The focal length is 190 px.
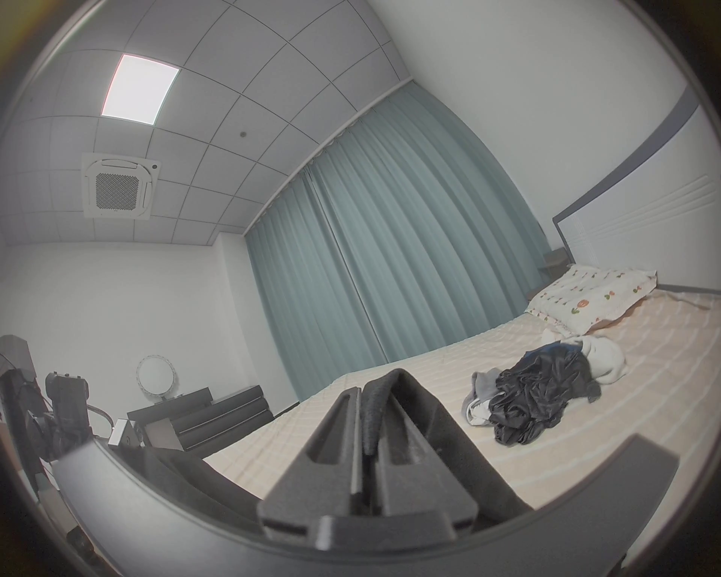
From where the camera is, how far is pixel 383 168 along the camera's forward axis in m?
1.747

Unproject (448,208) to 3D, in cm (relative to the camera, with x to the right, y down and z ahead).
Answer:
(75.6, -68.1, 149.0)

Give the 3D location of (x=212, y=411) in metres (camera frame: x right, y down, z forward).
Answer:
(-1.669, 1.383, 1.645)

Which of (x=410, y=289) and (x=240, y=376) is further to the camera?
(x=240, y=376)

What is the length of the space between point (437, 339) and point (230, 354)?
2.726 meters

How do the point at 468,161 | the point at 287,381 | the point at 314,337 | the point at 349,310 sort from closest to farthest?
1. the point at 468,161
2. the point at 349,310
3. the point at 314,337
4. the point at 287,381

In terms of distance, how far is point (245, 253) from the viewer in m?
2.937

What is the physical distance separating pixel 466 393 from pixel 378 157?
2092 mm

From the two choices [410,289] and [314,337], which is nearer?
[410,289]

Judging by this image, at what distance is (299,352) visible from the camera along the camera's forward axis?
2463 millimetres

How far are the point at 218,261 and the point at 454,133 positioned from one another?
352.5cm

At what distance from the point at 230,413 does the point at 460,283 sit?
9.234 feet

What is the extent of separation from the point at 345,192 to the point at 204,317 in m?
2.574

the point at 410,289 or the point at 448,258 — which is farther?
the point at 410,289

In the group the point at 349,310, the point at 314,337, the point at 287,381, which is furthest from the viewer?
the point at 287,381

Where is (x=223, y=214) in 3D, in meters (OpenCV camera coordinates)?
(-2.002, -1.097, 2.389)

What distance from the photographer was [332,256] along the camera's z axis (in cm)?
209.8

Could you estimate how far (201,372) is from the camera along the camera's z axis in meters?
1.992

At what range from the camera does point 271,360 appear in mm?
2538

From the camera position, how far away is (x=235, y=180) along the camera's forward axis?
1982 millimetres

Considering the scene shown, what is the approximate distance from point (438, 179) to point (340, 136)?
136.3 cm

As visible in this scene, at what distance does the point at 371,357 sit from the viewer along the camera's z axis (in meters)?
1.929

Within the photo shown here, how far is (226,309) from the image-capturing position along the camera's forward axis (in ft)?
8.442
